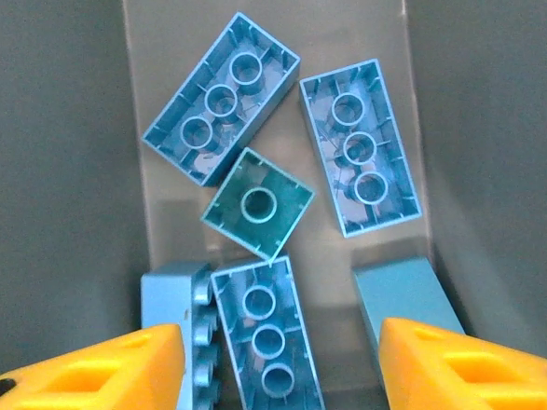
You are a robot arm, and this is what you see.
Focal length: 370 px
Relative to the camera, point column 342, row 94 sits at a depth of 14.1 cm.
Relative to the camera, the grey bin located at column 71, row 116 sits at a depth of 11.7 cm.
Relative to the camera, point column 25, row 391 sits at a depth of 6.1 cm.
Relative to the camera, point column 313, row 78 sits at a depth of 14.0 cm.
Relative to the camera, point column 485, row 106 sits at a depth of 11.1 cm.
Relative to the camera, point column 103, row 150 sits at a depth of 13.5 cm.
